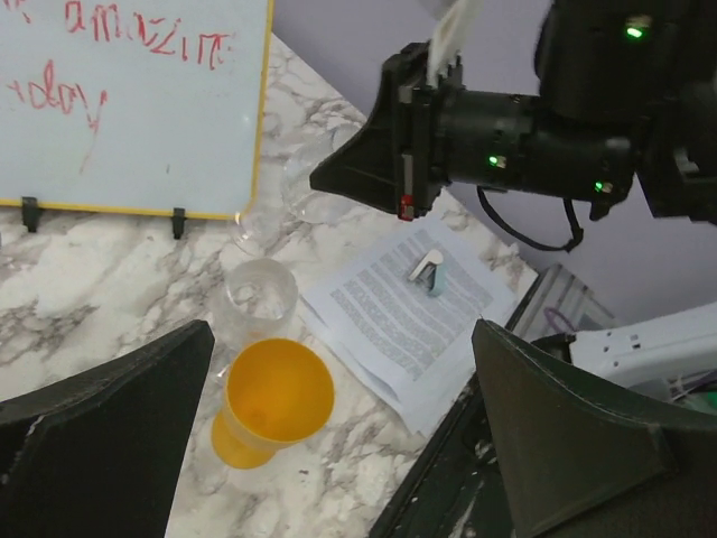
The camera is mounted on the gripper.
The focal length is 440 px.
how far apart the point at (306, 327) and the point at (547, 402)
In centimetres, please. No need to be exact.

48 centimetres

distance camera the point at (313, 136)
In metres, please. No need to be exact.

0.73 metres

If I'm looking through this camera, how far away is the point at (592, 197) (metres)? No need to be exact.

0.25 metres

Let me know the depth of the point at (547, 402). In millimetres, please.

91 millimetres

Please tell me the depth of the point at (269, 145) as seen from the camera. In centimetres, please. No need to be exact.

69 centimetres

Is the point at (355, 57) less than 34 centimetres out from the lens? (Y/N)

N

